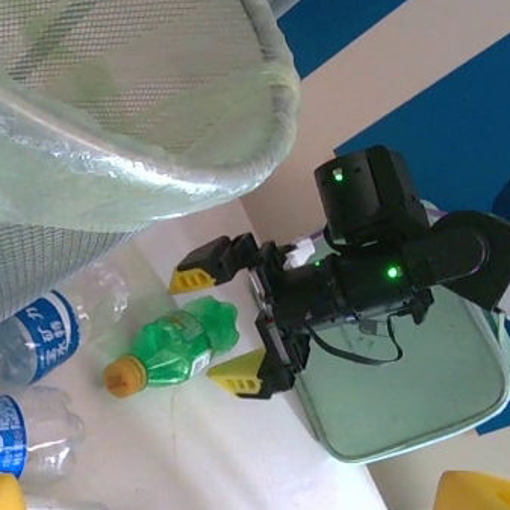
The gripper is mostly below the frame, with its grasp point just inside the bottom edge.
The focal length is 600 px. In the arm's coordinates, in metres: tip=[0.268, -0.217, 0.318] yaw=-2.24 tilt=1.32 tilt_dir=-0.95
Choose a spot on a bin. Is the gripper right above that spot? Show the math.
Bin: at (38, 117)
Going straight down, the gripper lands: left of the image
Gap right in the image ≈ -0.042 m, after correcting for the viewing angle (in raw pixels, the point is right of the landing spot)
Gap up in the image ≈ 0.081 m
Image right, in the arm's axes = (cos(yaw), sin(yaw)) = (cos(-2.24), sin(-2.24)) = (-0.620, -0.784)
Image up, in the arm's axes = (-sin(yaw), cos(yaw)) = (0.784, -0.620)
Move = gap right × image right + gap up × image up = -0.042 × (-0.620, -0.784) + 0.081 × (0.784, -0.620) = (0.090, -0.017) m
New position = tip + move = (0.268, -0.217) + (0.090, -0.017) = (0.358, -0.234) m
Length of the move = √(0.090² + (-0.017)²) = 0.092 m
Lined up (within 0.02 m)? 0.092 ≥ 0.02, so no
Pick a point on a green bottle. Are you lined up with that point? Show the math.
Green bottle: at (185, 341)
Going straight down, the gripper lands: left of the image
Gap right in the image ≈ 0.201 m
Gap up in the image ≈ 0.266 m
Image right, in the arm's axes = (cos(yaw), sin(yaw)) = (cos(-2.24), sin(-2.24)) = (-0.620, -0.784)
Image up, in the arm's axes = (-sin(yaw), cos(yaw)) = (0.784, -0.620)
Move = gap right × image right + gap up × image up = 0.201 × (-0.620, -0.784) + 0.266 × (0.784, -0.620) = (0.084, -0.323) m
New position = tip + move = (0.268, -0.217) + (0.084, -0.323) = (0.352, -0.540) m
Length of the move = √(0.084² + (-0.323)²) = 0.334 m
Lined up (within 0.02 m)? 0.334 ≥ 0.02, so no
